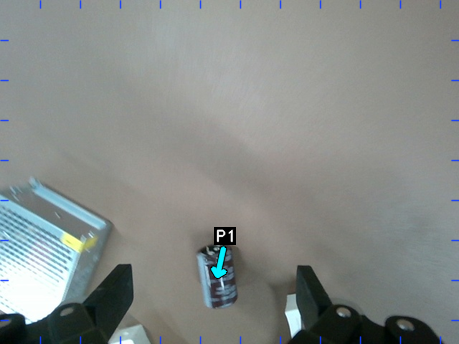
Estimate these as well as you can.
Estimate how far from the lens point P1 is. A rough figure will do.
234 millimeters.
